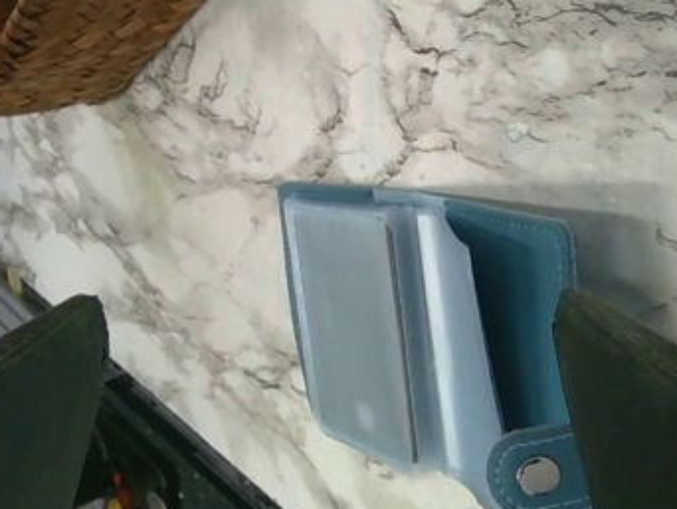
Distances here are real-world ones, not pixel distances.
- straight-line distance the spot at pixel (531, 506) to the spot at pixel (616, 8): 4.7 inches
- depth to the spot at pixel (460, 438): 10.2 inches
- sensor-to-spot at pixel (398, 137) distance: 10.3 inches
- line length the spot at pixel (460, 438) to the spot at pixel (476, 492): 0.7 inches
